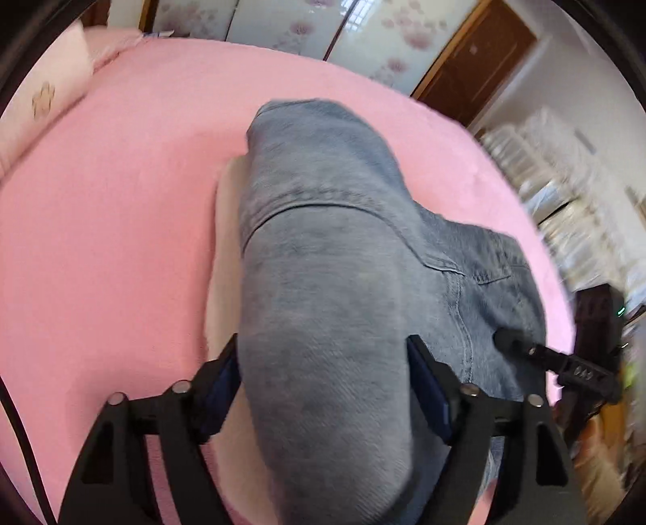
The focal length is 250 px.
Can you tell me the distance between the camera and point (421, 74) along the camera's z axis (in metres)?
1.238

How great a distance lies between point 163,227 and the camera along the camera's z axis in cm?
20.0

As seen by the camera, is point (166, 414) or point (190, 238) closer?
point (166, 414)

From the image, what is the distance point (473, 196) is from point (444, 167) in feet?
0.373

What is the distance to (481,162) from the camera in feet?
2.893

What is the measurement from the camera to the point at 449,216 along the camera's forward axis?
42.6cm

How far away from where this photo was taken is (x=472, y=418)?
4.9cm

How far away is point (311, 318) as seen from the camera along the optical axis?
7.7 centimetres

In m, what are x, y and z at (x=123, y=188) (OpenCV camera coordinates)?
(-0.220, -0.096, 0.200)

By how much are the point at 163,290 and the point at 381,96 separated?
3.343 feet

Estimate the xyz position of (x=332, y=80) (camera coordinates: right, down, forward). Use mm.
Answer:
(38, -684, 681)

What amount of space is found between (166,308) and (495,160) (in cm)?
201.7

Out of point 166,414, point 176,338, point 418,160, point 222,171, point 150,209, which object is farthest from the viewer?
point 418,160

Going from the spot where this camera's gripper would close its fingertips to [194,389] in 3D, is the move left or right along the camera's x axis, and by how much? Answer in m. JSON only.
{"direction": "left", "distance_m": 0.039}

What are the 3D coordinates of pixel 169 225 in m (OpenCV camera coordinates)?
(-0.145, -0.047, 0.203)

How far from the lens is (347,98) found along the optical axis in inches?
23.64

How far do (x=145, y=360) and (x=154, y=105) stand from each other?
0.438 m

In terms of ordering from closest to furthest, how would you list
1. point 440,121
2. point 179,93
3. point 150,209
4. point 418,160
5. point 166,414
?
1. point 166,414
2. point 150,209
3. point 179,93
4. point 418,160
5. point 440,121

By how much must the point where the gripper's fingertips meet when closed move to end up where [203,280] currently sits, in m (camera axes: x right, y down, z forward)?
(-0.098, -0.030, 0.062)

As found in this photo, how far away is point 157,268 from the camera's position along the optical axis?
180 mm

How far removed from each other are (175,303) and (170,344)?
34 millimetres

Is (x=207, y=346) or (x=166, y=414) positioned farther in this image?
(x=207, y=346)

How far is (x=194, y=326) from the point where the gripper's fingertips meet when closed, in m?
0.106

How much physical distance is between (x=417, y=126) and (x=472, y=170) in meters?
0.255

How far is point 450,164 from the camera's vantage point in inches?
24.58

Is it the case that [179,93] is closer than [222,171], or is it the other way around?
[222,171]

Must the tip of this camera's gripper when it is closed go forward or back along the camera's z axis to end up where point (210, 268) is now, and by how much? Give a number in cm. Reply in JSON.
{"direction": "forward", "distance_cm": 6.9}
